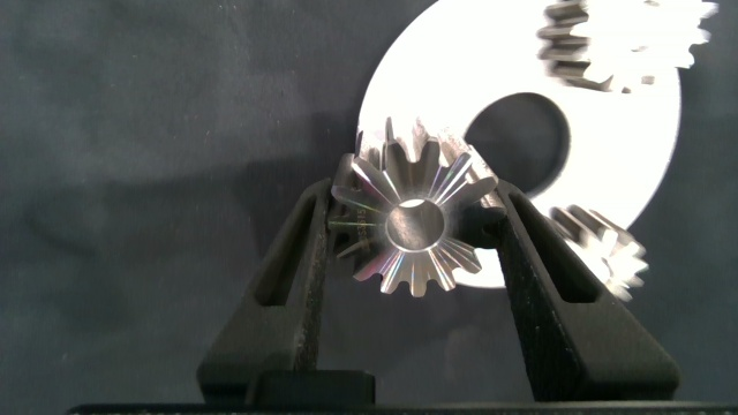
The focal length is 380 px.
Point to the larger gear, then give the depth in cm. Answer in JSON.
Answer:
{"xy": [412, 225], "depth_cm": 10.7}

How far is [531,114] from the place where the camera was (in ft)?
0.528

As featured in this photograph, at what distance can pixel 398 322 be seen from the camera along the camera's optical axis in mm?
206

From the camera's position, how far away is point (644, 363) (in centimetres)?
6.4

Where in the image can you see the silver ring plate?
(600, 138)

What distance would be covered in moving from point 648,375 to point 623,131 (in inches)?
5.32

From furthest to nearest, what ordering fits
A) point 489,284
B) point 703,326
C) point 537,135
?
point 703,326
point 489,284
point 537,135

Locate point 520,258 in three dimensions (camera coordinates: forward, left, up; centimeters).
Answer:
(9.1, -3.6, -1.2)

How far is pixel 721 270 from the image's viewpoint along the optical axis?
0.200 meters

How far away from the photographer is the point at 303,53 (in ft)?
0.491

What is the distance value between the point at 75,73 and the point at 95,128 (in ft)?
0.073

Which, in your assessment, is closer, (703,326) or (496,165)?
(496,165)

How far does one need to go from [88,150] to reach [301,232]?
0.126 meters

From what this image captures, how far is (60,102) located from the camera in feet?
0.503

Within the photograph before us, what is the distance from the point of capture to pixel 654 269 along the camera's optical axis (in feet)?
0.649

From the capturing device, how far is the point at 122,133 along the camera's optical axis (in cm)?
15.9

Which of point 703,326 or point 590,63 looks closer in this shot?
point 590,63

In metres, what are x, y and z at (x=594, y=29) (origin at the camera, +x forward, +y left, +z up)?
(0.137, -0.081, 0.066)

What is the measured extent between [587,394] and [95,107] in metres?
0.193
